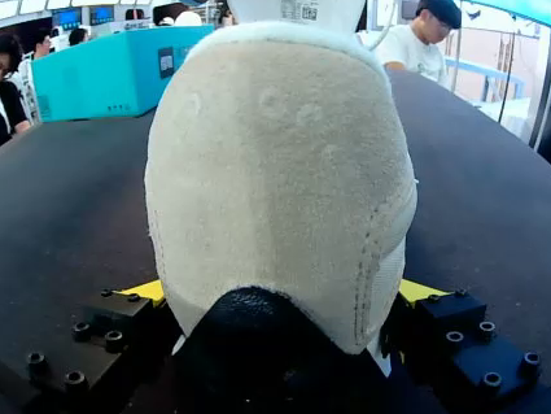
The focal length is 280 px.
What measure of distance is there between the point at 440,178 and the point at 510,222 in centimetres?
8.3

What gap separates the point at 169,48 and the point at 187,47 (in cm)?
7.7

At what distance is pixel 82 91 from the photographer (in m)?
0.36

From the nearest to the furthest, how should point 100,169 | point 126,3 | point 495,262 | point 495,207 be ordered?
point 495,262 → point 495,207 → point 100,169 → point 126,3

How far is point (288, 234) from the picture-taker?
58 mm

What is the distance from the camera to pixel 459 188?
21.3cm

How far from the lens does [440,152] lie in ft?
0.90

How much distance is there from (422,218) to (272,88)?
17.4 centimetres

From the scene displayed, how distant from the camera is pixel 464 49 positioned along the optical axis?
9.203 feet

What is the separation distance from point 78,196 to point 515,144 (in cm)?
57.9

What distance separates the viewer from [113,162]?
0.844ft

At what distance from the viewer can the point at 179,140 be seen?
0.192 ft

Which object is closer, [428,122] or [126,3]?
[428,122]

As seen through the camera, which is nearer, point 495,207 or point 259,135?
point 259,135

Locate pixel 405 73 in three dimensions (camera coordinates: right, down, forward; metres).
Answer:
(0.431, -0.433, 0.757)

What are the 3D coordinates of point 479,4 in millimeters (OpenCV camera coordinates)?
(1121, -1066, 868)

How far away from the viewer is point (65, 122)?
386mm

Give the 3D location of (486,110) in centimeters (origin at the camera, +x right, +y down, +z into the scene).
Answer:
(149.9, -63.2, 142.8)

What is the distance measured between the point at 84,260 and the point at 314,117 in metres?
0.18

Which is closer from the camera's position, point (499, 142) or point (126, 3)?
point (499, 142)

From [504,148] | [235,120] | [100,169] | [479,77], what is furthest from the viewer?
[479,77]

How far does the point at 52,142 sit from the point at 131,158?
206 millimetres

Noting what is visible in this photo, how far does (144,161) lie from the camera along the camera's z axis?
0.26m
